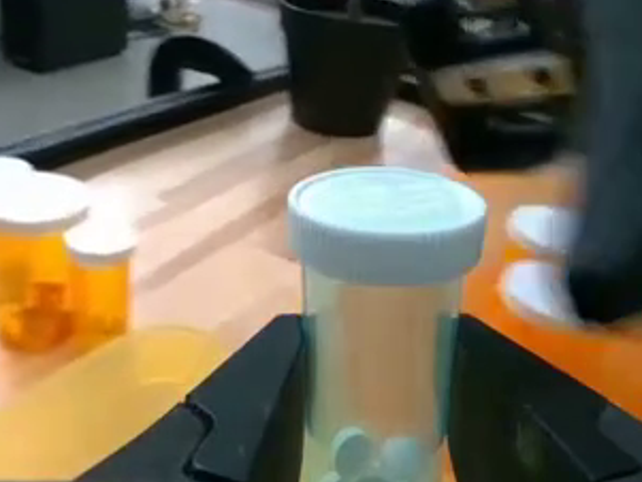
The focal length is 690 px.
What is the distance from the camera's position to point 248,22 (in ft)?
13.25

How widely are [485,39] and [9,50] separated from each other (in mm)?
3505

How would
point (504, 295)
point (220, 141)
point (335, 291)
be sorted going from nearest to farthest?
point (335, 291), point (504, 295), point (220, 141)

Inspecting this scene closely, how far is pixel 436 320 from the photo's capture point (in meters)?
0.09

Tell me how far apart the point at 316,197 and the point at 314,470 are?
4.0cm

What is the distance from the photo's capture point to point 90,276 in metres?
0.27

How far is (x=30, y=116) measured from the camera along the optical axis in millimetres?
2693

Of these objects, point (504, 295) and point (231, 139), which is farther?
point (231, 139)

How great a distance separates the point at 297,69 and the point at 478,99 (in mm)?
411

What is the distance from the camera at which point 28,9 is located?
3.04 meters

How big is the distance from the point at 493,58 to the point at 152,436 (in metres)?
0.13

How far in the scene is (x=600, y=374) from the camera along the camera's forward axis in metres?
0.25

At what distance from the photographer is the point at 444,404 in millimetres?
97

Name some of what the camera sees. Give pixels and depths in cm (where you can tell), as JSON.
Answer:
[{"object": "dark tapered plant pot", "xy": [340, 58], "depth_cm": 54.0}, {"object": "smooth translucent yellow tray", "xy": [69, 399]}, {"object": "pale wooden table", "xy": [207, 190], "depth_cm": 46.5}]

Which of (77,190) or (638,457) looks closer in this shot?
(638,457)

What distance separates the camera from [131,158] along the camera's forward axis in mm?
491

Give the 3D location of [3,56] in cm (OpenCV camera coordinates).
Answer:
(-153.3, -89.0, 329.3)

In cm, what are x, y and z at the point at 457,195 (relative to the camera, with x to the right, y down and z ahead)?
(1.9, -0.6, 9.6)
